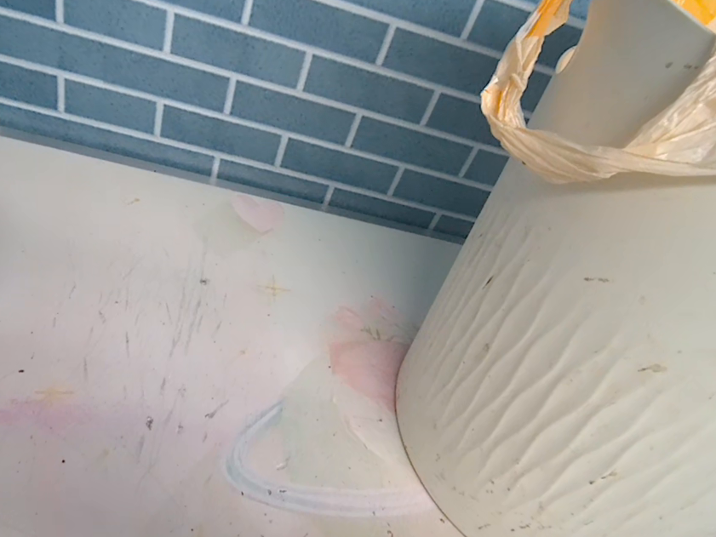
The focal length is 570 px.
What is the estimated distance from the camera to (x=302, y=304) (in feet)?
1.618

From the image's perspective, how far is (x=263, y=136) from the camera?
58.2cm

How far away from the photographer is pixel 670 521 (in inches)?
12.25

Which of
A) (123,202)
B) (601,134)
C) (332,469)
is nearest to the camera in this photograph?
(601,134)

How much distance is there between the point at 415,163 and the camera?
2.047 ft

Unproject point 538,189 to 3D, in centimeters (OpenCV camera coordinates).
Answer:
(8.6, -3.5, 29.4)

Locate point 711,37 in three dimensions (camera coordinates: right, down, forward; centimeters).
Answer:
(12.0, -7.4, 21.9)

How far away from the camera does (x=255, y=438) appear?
1.274ft

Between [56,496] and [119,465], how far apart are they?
0.040 meters

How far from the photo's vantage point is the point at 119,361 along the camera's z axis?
1.279 feet

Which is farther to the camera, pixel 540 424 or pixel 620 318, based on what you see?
pixel 540 424

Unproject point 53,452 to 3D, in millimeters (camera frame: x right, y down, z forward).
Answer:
(-191, 108, 332)

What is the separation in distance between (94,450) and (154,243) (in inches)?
7.39

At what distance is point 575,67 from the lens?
285mm

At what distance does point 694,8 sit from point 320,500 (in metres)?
0.363

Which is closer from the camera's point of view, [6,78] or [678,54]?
[678,54]

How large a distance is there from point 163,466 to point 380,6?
39.4 centimetres

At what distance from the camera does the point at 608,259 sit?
262 millimetres

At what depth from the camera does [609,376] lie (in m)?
0.278

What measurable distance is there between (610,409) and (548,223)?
87 millimetres

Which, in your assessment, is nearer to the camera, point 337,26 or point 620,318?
point 620,318

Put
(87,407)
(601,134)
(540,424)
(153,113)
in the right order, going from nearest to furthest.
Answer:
(601,134), (540,424), (87,407), (153,113)

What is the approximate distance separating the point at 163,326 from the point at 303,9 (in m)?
0.284
